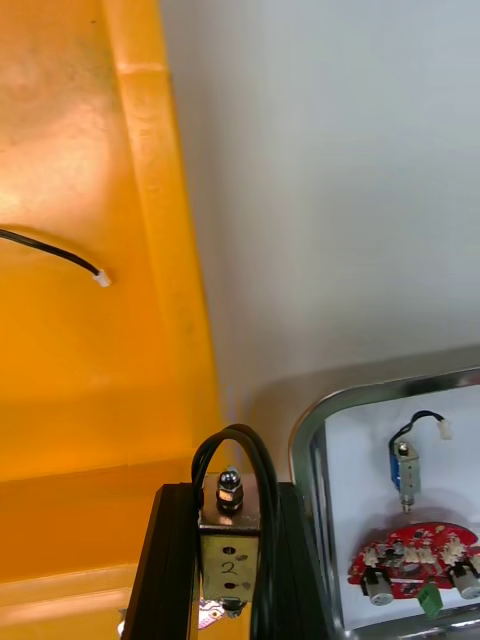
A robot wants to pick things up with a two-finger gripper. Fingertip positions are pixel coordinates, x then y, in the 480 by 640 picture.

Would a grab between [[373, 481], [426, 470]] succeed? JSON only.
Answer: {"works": true}

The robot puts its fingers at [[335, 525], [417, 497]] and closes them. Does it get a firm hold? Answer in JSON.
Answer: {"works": false, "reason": "blocked"}

